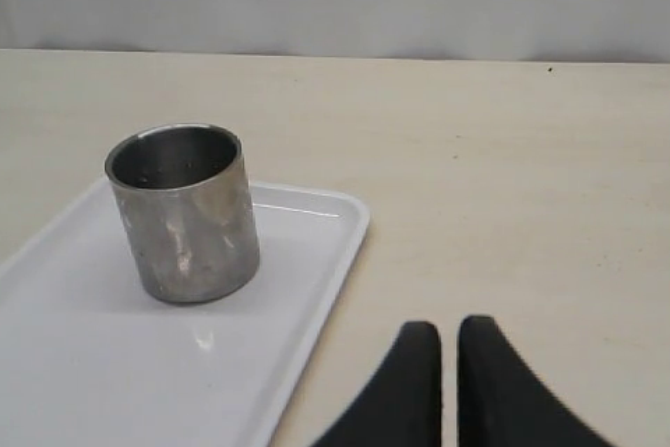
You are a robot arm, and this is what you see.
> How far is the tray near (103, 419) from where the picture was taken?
Approximately 33.1 cm.
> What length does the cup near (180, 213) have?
around 10.7 cm
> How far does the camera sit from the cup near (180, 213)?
I'd estimate 36.1 cm.
